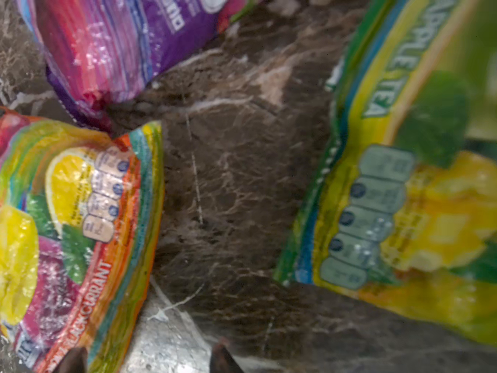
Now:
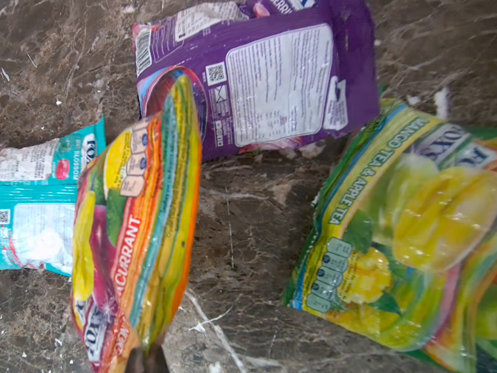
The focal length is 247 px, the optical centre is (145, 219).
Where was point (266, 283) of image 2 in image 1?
[254, 244]
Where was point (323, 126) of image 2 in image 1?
out of view
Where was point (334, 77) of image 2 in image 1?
out of view
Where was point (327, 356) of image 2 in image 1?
[361, 354]
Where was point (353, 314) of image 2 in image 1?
[414, 292]
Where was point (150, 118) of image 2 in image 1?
moved
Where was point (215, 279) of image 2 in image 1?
[177, 245]
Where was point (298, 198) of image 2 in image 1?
[304, 87]
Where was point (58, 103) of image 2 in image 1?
out of view
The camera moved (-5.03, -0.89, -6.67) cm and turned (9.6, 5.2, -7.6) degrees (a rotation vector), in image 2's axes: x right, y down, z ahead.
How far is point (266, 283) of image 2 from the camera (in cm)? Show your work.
Match in image 1: (254, 244)
Lens distortion: small
Without the rotation = (254, 244) rotated by (-9.6, -5.2, 7.6) degrees = (225, 298)
Disparity in x = 225 − 266 = -41 px
Pixels from centre = 225 − 145 = 80 px
Depth = (focal length × move right − pixels from centre × move ahead) / disparity = (247 × (-5.03) − 80 × (-6.67)) / (-41) = (-1242.41 − (-533.6)) / (-41) = -708.81 / (-41) = 17.3 cm
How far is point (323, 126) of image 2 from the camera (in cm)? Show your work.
Match in image 1: out of view, so can't triangulate
Estimated depth ≈ 15.0 cm
